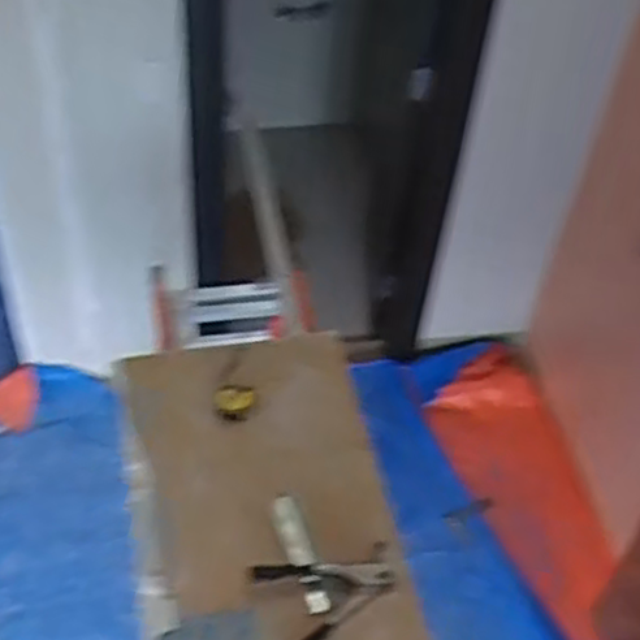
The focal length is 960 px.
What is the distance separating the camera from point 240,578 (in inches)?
62.84

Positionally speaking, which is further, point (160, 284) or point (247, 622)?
point (160, 284)

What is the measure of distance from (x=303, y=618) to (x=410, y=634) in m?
0.179

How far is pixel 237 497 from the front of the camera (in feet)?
5.563

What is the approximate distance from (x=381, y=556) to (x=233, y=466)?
1.051ft

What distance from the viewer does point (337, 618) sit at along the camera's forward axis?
1536 mm

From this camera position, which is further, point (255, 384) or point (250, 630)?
point (255, 384)

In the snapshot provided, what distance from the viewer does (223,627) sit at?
151.3 centimetres

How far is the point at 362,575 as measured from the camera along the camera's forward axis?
1.595 metres

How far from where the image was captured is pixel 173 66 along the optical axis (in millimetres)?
2586

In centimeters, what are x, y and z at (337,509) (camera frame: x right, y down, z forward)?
(3.2, 34.2, 171.9)

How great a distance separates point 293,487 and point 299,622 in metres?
0.260

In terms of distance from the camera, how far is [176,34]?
8.359 ft

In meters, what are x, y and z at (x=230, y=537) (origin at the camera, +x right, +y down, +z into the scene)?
(-0.155, 0.380, 1.642)

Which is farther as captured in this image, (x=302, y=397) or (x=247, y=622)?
(x=302, y=397)

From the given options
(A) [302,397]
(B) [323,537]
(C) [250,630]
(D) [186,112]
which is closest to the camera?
(C) [250,630]

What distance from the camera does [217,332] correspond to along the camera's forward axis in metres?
2.543

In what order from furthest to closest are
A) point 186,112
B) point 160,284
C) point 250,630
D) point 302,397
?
point 186,112 > point 160,284 > point 302,397 > point 250,630

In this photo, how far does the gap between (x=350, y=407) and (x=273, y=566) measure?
0.391 metres

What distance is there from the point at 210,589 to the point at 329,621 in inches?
8.31

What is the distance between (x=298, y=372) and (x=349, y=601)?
486 millimetres

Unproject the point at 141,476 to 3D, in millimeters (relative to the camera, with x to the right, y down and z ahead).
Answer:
(-318, 279, 1670)

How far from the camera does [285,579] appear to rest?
5.233 ft
